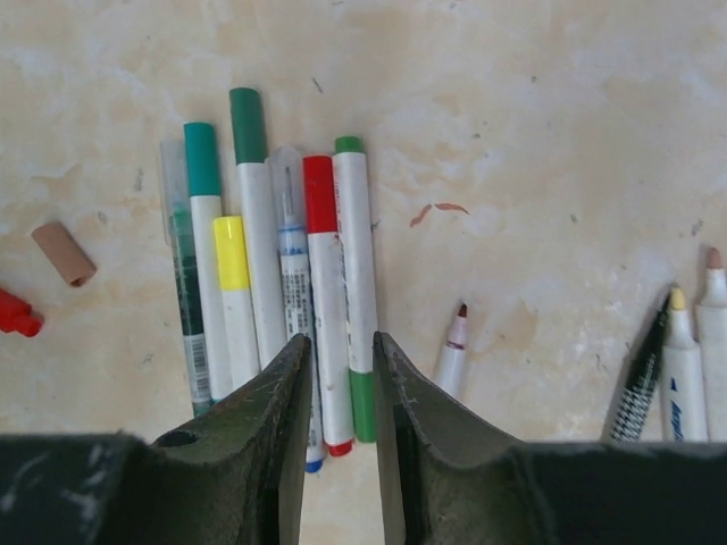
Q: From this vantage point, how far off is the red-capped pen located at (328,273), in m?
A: That's 0.194 meters.
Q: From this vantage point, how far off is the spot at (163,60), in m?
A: That's 0.210 meters.
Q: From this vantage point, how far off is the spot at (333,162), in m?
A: That's 0.192 meters.
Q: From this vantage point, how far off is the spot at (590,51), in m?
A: That's 0.179 meters.
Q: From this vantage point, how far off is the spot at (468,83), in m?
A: That's 0.188 meters.
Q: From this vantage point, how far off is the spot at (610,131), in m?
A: That's 0.180 meters.
